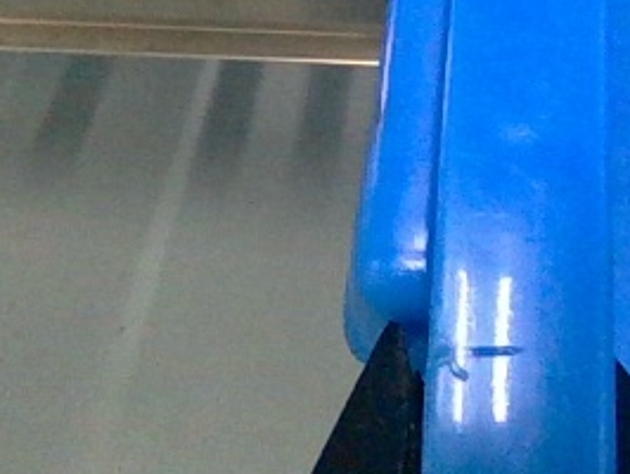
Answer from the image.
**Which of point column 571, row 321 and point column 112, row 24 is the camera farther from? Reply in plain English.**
Point column 112, row 24, I'd say.

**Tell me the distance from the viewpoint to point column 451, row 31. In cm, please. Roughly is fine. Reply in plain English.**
That's 8cm.

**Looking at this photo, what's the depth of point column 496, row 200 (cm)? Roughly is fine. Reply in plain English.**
I'd estimate 8cm.

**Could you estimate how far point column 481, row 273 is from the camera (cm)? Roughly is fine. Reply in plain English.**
Close to 8cm.

